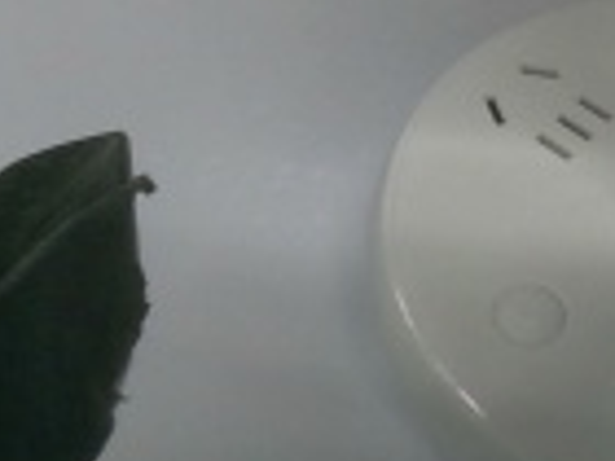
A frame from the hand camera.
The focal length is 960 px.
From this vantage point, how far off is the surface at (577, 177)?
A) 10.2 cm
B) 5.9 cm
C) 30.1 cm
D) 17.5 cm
D) 17.5 cm
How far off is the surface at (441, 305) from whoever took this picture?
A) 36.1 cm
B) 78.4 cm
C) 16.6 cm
C) 16.6 cm
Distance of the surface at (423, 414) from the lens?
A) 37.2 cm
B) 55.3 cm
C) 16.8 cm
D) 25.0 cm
C) 16.8 cm
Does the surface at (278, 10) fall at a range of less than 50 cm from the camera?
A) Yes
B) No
A) Yes
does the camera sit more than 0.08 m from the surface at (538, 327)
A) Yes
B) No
A) Yes
